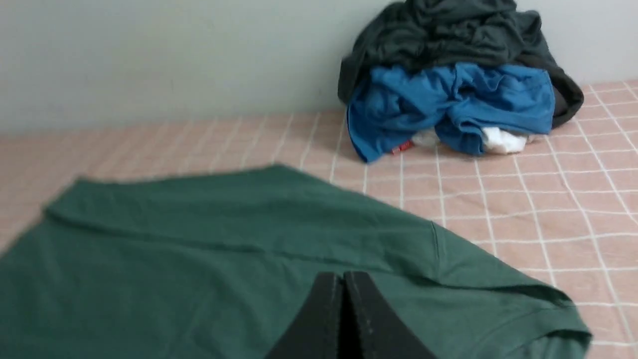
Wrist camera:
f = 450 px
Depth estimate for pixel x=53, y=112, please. I'd estimate 35.5 in.
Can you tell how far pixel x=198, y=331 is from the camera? 17.5 in or so.
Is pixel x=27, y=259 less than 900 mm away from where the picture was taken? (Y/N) Y
